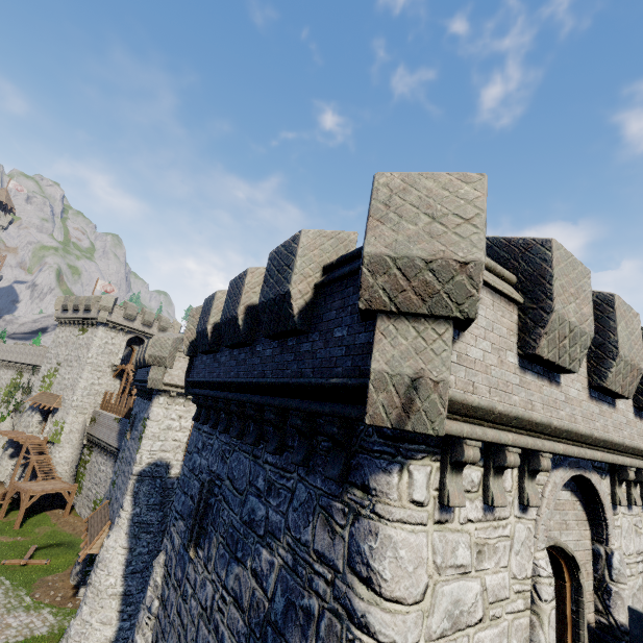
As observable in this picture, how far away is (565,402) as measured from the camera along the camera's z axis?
5.59m

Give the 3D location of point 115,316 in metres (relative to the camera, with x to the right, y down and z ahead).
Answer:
(-25.19, -0.61, 40.97)

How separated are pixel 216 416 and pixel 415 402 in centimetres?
732

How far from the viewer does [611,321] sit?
6.20m

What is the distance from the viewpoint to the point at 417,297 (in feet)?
12.7

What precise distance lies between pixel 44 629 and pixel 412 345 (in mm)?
28091

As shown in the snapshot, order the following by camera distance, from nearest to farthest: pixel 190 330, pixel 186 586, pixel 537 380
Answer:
1. pixel 537 380
2. pixel 186 586
3. pixel 190 330

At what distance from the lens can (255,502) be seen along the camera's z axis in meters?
6.52

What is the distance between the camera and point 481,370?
4354 mm

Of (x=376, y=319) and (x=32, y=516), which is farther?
(x=32, y=516)

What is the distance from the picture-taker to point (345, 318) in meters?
4.91

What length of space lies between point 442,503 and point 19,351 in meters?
67.5

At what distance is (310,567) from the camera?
4723mm

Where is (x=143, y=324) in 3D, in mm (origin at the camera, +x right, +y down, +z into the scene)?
(-23524, 440, 44257)

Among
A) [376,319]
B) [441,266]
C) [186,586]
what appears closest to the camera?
[441,266]

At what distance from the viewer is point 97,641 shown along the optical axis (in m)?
16.7

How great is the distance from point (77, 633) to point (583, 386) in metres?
24.9

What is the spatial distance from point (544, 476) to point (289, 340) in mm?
5148

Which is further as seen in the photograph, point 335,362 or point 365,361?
point 335,362

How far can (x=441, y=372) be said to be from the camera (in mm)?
3713

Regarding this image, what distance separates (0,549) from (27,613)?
9.80m

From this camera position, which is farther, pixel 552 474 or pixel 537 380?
pixel 552 474

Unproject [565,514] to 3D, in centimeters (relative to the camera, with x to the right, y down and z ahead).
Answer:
(500, 395, 674)
